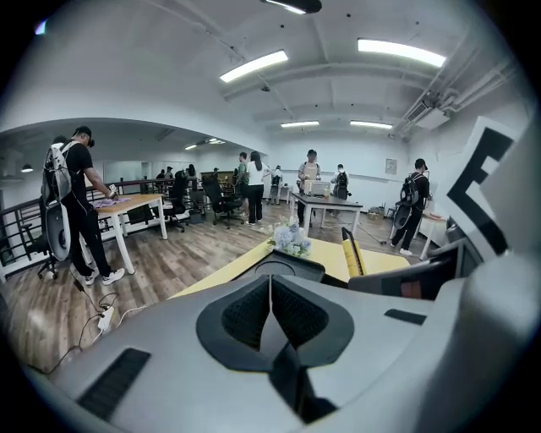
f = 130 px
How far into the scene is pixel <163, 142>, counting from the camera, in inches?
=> 149.4 in
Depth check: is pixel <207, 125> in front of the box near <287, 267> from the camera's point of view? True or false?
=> false
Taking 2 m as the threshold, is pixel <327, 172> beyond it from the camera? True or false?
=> true
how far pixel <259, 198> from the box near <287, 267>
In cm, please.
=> 244.3 cm
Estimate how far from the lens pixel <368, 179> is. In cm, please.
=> 386.9 cm
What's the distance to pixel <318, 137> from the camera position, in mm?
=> 4251 mm
